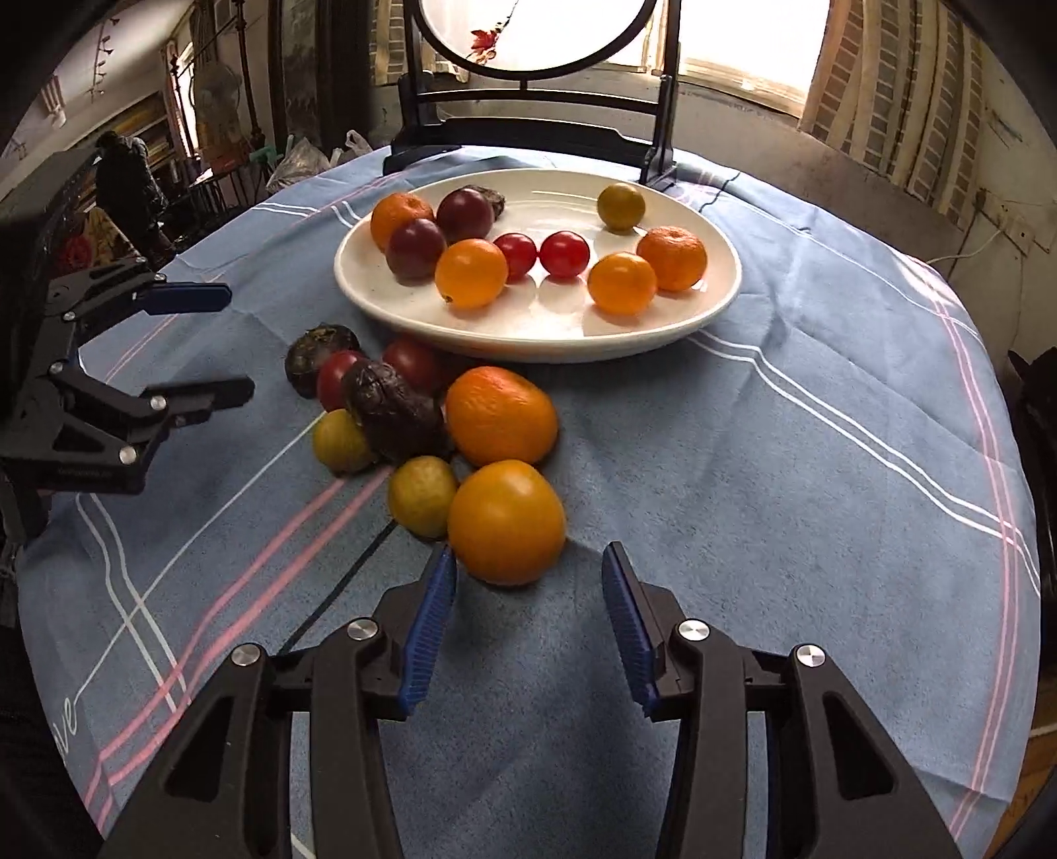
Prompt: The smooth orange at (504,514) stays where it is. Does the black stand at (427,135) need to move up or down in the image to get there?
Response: Down.

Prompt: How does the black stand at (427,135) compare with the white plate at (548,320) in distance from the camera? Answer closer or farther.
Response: Farther.

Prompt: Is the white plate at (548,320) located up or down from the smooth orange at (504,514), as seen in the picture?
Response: Up.

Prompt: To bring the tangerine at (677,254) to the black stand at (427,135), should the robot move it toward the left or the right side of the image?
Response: Left.

